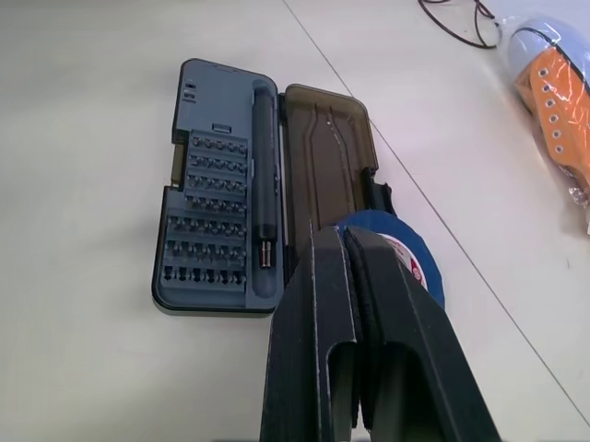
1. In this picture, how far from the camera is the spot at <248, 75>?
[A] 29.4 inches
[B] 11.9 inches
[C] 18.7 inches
[B] 11.9 inches
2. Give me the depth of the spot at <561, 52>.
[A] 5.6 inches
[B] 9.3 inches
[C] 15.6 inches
[C] 15.6 inches
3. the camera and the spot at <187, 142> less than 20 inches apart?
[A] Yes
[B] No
[A] Yes
